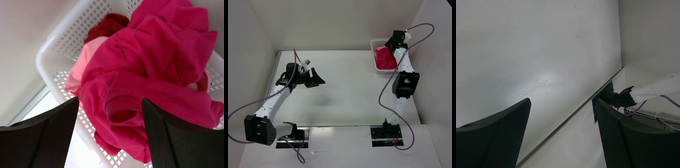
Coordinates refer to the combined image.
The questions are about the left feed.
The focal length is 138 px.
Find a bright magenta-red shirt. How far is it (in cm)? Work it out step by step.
Position in the image: (157, 63)
Edge pixels: (84, 111), (215, 41)
Size in the image = sqrt((215 - 84)^2 + (111 - 41)^2) = 149 px
Physical size ≈ 21.9 cm
Distance from the camera = focal length * physical size / size in the image = 138 * 21.9 / 149 = 20.3 cm
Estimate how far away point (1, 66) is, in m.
0.277
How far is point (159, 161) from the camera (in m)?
0.092
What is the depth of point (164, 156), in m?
0.084
